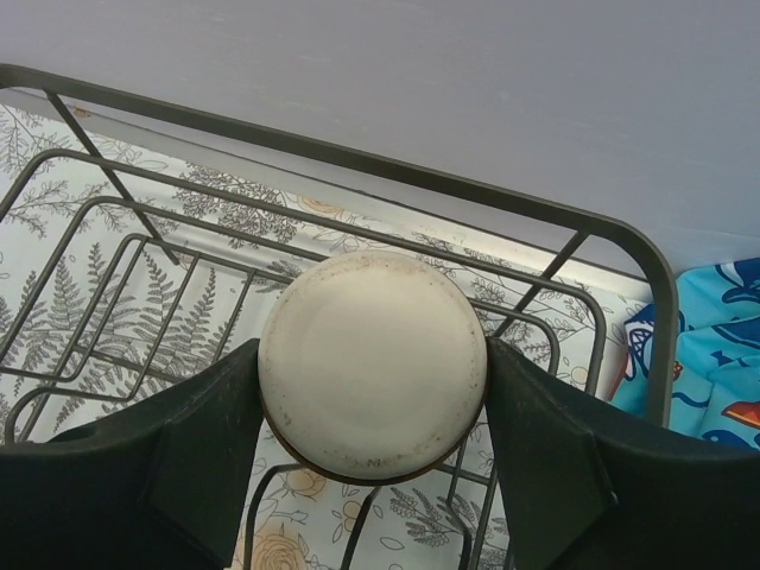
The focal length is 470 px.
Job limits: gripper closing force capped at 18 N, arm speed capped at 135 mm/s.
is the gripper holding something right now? Yes, there's a round off-white object between its fingers.
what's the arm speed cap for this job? 135 mm/s
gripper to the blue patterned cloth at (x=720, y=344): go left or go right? right
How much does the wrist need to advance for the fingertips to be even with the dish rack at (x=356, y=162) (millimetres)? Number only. 46
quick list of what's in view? wire rack, round off-white object, gripper fingers, blue cloth, floral-print surface, plain wall
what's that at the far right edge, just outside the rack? It's a bright blue cloth with a printed pattern.
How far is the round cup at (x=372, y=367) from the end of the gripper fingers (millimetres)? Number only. 33
